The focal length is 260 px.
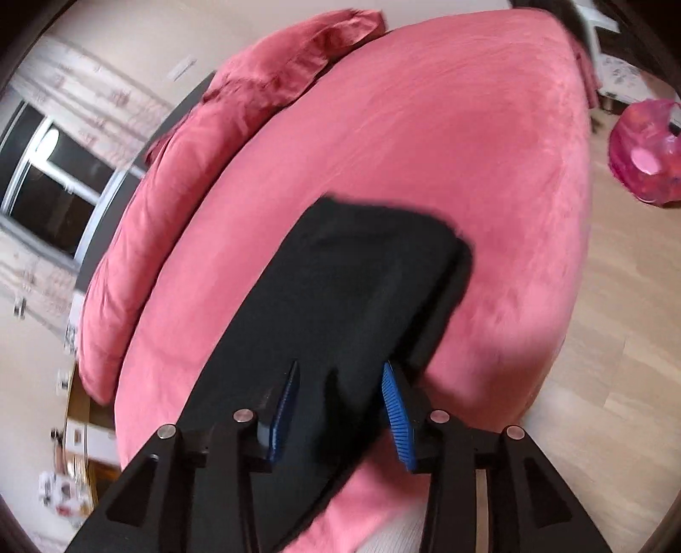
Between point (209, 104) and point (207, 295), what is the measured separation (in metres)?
0.645

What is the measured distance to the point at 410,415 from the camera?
0.078 metres

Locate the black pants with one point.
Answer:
[362, 298]

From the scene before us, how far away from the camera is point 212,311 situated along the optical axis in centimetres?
30.6

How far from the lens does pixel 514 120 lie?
158mm

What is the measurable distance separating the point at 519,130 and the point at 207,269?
431mm

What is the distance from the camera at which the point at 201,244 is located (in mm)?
441

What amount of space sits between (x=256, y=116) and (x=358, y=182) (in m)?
0.559

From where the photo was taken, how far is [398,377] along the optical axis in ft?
0.339

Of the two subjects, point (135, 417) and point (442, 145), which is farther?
point (135, 417)

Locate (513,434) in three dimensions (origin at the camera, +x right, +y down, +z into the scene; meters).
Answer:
(0.056, 0.044, 0.062)

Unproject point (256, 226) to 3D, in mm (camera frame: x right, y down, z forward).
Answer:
(-109, -92, 326)

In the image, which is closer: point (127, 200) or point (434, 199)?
point (434, 199)

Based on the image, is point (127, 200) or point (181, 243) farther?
point (127, 200)

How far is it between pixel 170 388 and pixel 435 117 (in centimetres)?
49.2

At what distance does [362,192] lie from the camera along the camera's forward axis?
0.230 m

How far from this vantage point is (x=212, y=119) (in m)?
0.541

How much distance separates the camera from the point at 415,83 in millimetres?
270
